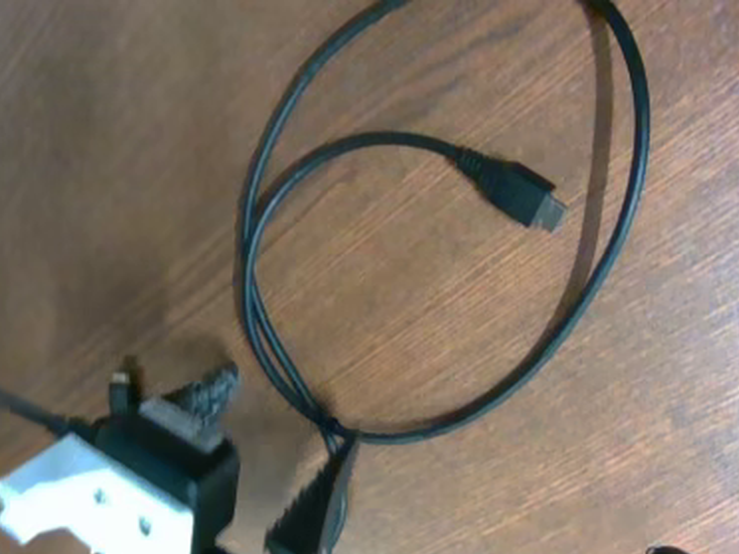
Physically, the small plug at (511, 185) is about 53mm in length.
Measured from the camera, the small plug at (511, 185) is 281mm away.
